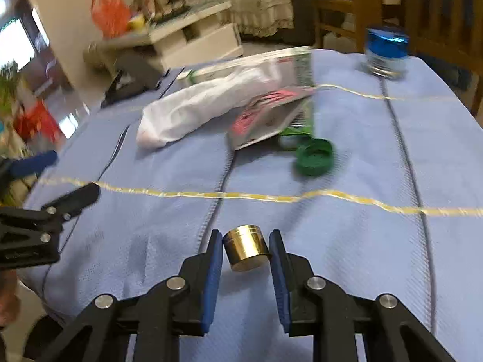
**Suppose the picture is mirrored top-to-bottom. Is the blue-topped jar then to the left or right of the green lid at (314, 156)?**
Right.

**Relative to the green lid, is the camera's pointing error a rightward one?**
No.

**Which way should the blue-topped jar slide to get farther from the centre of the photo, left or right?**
Right.

